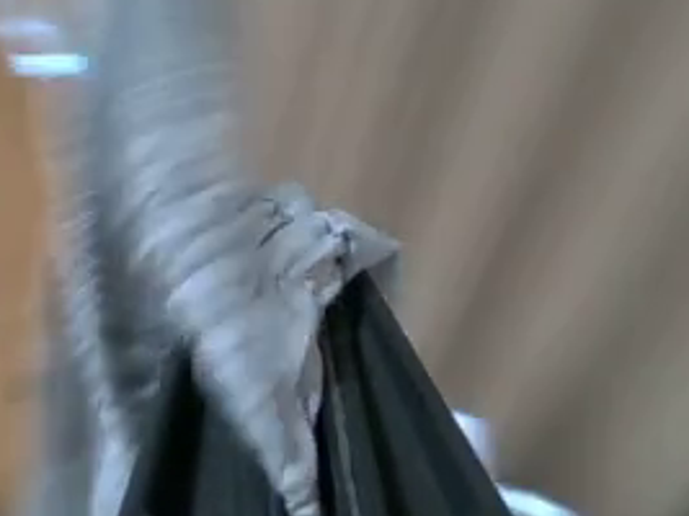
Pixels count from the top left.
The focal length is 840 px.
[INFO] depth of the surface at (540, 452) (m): 1.18
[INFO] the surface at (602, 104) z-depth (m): 0.93
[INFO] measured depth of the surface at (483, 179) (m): 1.03
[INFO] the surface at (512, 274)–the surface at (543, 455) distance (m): 0.27
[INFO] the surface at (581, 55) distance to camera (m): 0.91
